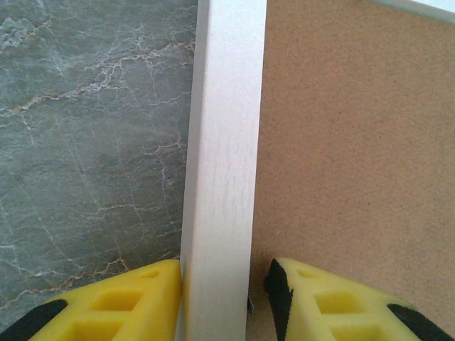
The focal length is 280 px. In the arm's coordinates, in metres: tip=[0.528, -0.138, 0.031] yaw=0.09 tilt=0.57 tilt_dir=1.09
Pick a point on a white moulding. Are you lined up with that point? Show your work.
White moulding: at (217, 229)
Going straight down, the gripper lands at: (227, 274)
Offset right in the picture ≈ -0.006 m
Offset up in the picture ≈ 0.018 m
Picture right, in the arm's axes = (cos(yaw), sin(yaw)) = (cos(0.09), sin(0.09)) = (0.996, 0.090)
Picture up, in the arm's axes = (-sin(yaw), cos(yaw)) = (-0.090, 0.996)
Move = offset right × picture right + offset up × picture up = -0.006 × (0.996, 0.090) + 0.018 × (-0.090, 0.996) = (-0.008, 0.017) m
Goal = tip + move = (0.528, -0.138) + (-0.008, 0.017) = (0.520, -0.121) m
Length of the move = √((-0.008)² + 0.017²) = 0.019 m
Lined up (within 0.02 m)? 0.019 < 0.02, so yes
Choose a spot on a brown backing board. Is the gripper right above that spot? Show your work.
Brown backing board: at (356, 180)
Going straight down, the gripper lands at: (227, 274)
Offset right in the picture ≈ 0.058 m
Offset up in the picture ≈ 0.030 m
Picture right, in the arm's axes = (cos(yaw), sin(yaw)) = (cos(0.09), sin(0.09)) = (0.996, 0.090)
Picture up, in the arm's axes = (-sin(yaw), cos(yaw)) = (-0.090, 0.996)
Move = offset right × picture right + offset up × picture up = 0.058 × (0.996, 0.090) + 0.030 × (-0.090, 0.996) = (0.055, 0.035) m
Goal = tip + move = (0.528, -0.138) + (0.055, 0.035) = (0.583, -0.103) m
Length of the move = √(0.055² + 0.035²) = 0.065 m
Lined up (within 0.02 m)? 0.065 ≥ 0.02, so no
